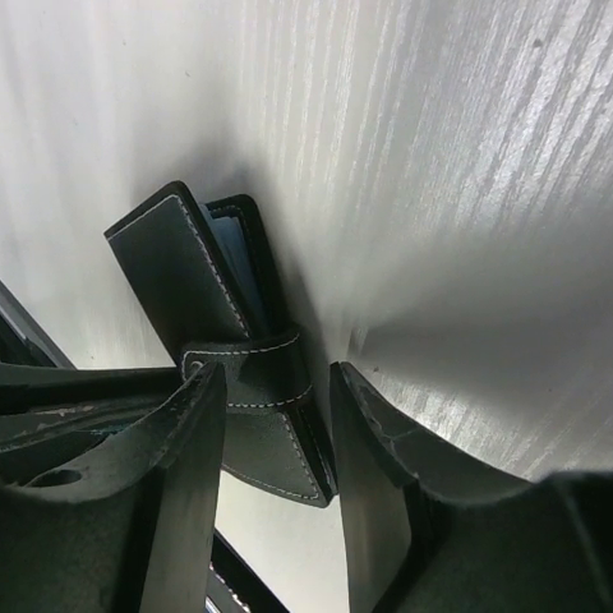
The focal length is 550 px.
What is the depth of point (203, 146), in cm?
16.9
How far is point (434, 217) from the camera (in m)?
0.118
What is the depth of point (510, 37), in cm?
9.3
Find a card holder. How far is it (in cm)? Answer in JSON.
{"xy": [192, 252], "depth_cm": 15.6}
